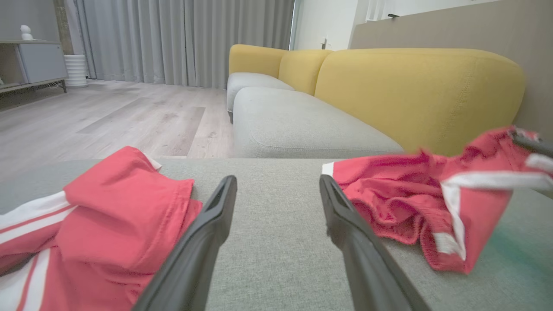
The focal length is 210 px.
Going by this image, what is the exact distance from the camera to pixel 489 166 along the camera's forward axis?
0.211 meters

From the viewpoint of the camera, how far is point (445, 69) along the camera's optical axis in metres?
0.659

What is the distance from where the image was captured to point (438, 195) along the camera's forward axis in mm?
249

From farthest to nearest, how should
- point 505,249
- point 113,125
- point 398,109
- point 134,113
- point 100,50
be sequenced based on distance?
point 100,50 > point 134,113 > point 113,125 > point 398,109 > point 505,249

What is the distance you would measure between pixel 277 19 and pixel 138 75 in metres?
2.255

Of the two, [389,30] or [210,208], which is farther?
[389,30]

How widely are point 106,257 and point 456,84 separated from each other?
879 mm

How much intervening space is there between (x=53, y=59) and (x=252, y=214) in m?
2.853

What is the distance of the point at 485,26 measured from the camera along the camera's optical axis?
78.8 cm

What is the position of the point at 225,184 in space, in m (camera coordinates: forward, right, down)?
(0.097, -0.024, 0.009)

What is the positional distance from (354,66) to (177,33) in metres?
2.922

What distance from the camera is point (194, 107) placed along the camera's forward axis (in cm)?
213.8

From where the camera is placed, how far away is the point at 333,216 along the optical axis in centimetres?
8.4

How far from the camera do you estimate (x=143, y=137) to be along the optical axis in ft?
4.405

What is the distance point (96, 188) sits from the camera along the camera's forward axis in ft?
0.598

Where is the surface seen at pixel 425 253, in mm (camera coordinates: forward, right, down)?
(219, 157, 93)

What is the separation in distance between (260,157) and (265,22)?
3.336m

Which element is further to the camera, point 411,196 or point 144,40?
point 144,40

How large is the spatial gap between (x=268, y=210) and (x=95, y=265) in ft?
0.557

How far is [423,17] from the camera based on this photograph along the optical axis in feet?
3.509

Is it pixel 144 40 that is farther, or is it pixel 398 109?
pixel 144 40

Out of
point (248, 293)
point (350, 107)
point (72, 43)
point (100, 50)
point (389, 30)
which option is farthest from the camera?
point (100, 50)

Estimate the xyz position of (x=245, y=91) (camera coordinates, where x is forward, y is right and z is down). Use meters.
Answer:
(1.335, -0.200, -0.468)
